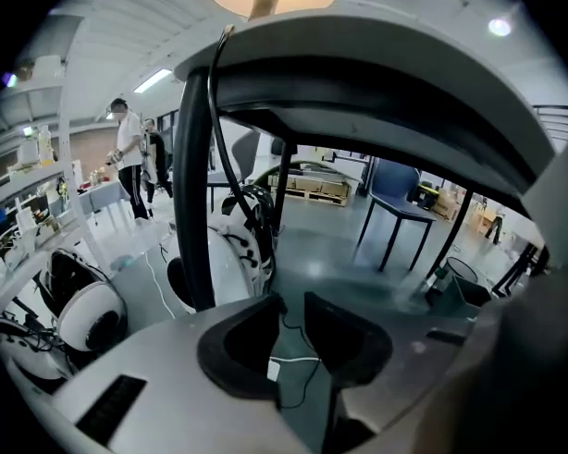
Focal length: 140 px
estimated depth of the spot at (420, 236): 1279 millimetres
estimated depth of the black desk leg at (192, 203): 160 millimetres
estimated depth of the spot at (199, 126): 125 millimetres
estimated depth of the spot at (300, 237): 1141 millimetres
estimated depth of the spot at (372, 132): 326 millimetres
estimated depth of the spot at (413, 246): 1087 millimetres
